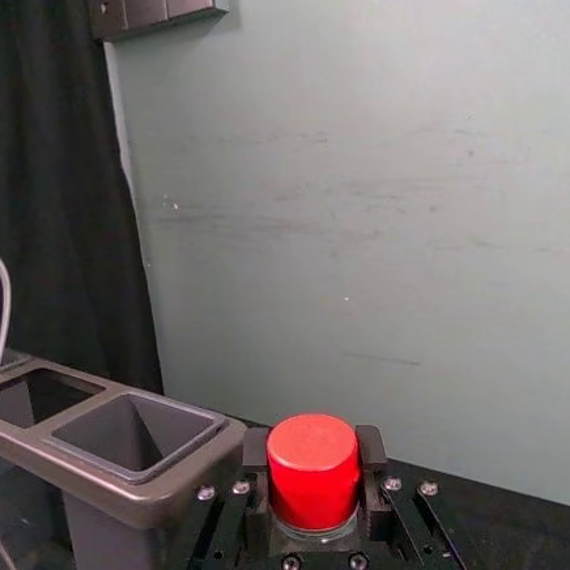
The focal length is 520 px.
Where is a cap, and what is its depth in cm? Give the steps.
Position in the image: (313, 469)
Edge pixels: (314, 413), (314, 531)
Apparent size = 531 − 413 = 118 px
Actual size ≈ 2.8 cm
Depth = focal length × actual size / apparent size = 520 × 2.8 / 118 = 12.3 cm
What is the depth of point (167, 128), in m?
0.86
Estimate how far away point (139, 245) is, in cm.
92.7
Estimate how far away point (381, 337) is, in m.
0.75
